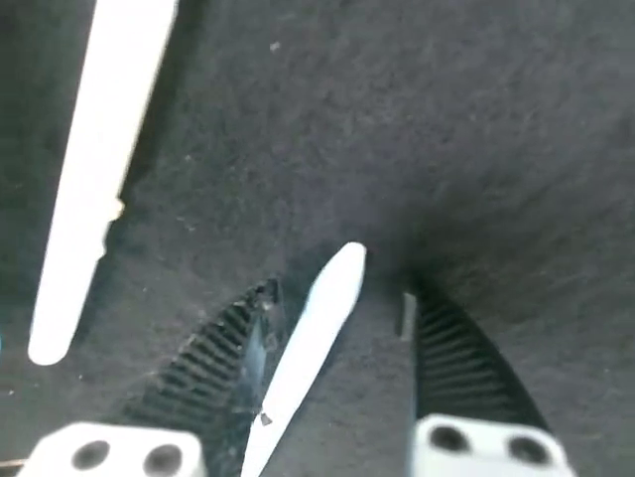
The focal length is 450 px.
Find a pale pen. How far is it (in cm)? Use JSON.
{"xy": [316, 323], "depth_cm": 13.0}
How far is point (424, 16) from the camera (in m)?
0.09
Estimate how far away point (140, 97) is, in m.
0.10
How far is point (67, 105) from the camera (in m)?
0.11
